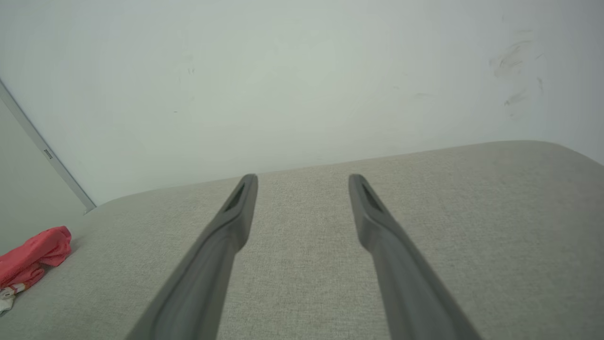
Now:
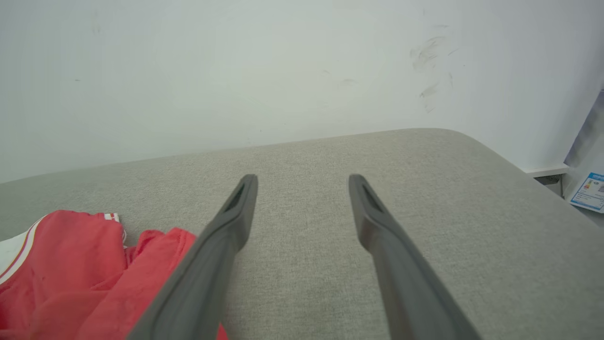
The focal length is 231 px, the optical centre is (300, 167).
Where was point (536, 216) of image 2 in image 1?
out of view
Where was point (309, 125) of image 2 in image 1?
[379, 141]
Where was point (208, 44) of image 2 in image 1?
[285, 73]
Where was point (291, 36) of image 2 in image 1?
[361, 58]
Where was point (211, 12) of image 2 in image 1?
[287, 45]
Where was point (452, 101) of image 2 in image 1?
[543, 109]
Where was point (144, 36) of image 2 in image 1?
[231, 71]
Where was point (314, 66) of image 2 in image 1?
[385, 84]
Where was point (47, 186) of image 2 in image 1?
[158, 201]
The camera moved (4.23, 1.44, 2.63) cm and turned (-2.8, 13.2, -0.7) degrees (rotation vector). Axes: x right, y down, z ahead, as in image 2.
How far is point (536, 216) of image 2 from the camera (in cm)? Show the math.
Match in image 1: out of view, so can't triangulate
Depth ≈ 23.8 cm
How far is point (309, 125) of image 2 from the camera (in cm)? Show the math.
Match in image 1: (379, 141)
Lens distortion: small
Without the rotation = (379, 141) rotated by (2.8, -13.2, 0.7) degrees = (324, 132)
Disparity in x = 324 - 309 = 15 px
Pixels from centre = 324 - 300 = 24 px
Depth = (focal length × move right - pixels from centre × move ahead) / disparity = (231 × 4.23 - 24 × 2.63) / 15 = (977.13 - 63.12) / 15 = 914.01 / 15 = 60.9 cm
